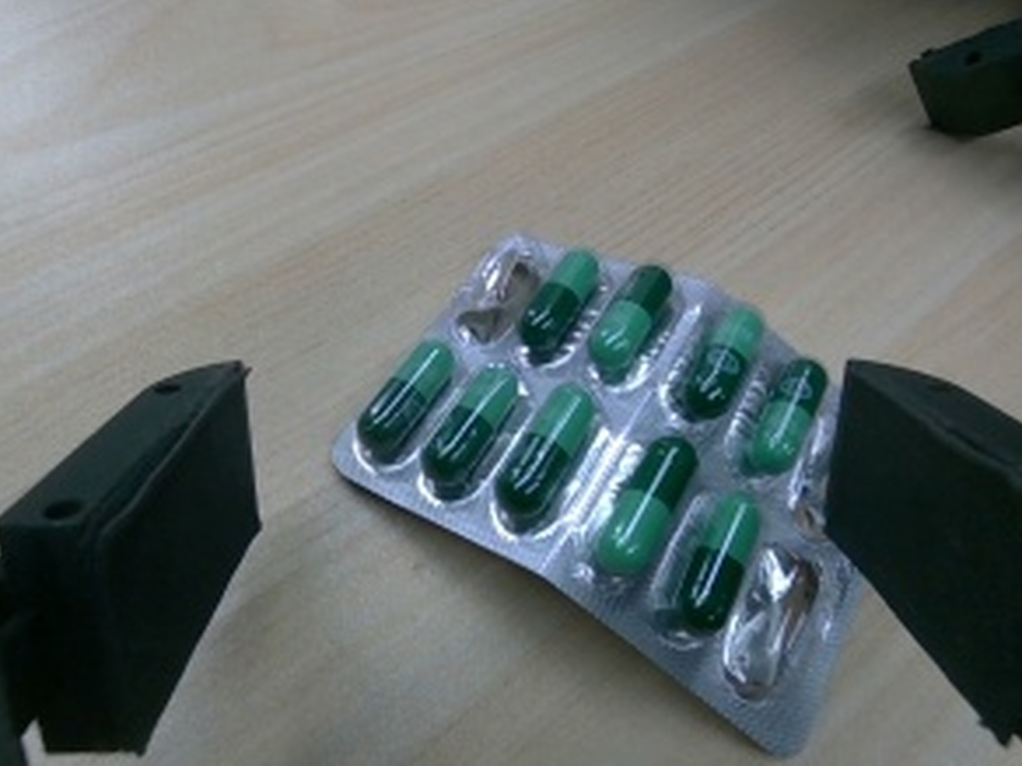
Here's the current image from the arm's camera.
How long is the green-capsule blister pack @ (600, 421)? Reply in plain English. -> It measures roughly 7.9 cm.
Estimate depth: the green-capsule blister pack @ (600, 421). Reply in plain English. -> It's 11.4 cm away.
